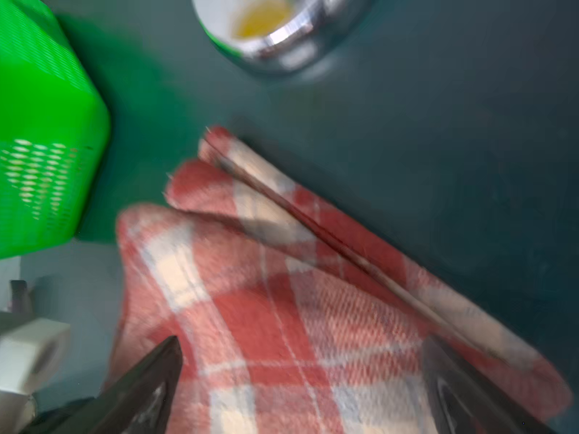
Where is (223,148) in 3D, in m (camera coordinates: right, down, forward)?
(-0.041, -0.040, 0.152)

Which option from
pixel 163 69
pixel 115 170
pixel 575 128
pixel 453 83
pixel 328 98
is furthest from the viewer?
pixel 115 170

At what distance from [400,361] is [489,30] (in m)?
0.135

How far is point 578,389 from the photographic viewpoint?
88 millimetres

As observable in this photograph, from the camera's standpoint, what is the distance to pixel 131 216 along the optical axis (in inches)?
6.33

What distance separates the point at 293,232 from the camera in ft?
0.423

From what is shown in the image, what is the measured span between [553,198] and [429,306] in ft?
0.200

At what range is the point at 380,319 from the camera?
9.9 cm

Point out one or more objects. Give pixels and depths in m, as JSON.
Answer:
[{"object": "green basket", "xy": [18, 168], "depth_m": 0.233}]

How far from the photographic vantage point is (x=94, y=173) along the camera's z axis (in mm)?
298

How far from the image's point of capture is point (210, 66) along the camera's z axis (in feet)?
0.648

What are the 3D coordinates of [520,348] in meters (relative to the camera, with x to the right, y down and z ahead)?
(0.083, 0.044, 0.086)

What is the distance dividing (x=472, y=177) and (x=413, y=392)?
86 mm

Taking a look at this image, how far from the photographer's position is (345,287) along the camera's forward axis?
4.17 inches

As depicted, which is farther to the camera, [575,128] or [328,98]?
[328,98]

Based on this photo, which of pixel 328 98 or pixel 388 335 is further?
pixel 328 98

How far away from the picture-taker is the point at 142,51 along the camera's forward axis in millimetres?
255

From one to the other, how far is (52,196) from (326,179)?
0.315 m
